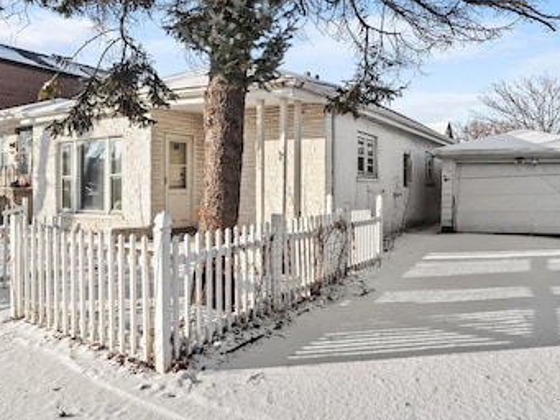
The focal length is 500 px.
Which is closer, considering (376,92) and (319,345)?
(319,345)

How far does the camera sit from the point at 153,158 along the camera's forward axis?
37.5 ft

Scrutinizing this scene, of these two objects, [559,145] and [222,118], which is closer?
[222,118]

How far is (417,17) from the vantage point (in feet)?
24.0

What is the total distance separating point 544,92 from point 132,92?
37082 mm

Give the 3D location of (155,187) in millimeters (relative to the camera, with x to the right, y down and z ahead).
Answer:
(-2913, -532, 11471)

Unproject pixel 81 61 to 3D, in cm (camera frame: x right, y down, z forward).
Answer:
(-309, -231, 749)

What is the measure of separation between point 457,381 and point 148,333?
99.7 inches

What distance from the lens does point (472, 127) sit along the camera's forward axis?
143ft

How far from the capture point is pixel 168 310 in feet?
13.6

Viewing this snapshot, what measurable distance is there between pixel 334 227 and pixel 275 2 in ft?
11.8

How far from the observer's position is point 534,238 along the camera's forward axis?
43.5 feet

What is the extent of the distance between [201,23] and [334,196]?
6474 mm

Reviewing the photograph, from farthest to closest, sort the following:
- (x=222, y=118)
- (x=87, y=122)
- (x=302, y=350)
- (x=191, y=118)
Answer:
(x=191, y=118)
(x=87, y=122)
(x=222, y=118)
(x=302, y=350)

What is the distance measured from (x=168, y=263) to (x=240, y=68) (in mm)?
1975

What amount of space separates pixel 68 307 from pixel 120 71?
11.8 ft

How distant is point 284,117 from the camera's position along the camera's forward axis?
9.80 meters

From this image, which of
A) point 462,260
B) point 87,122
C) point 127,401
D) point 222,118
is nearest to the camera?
point 127,401

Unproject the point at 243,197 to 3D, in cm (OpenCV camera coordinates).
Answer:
(-88, -31, 1188)

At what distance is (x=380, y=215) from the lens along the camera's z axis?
9.22m

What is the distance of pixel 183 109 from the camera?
11.4m

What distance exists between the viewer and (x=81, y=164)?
12.7 metres
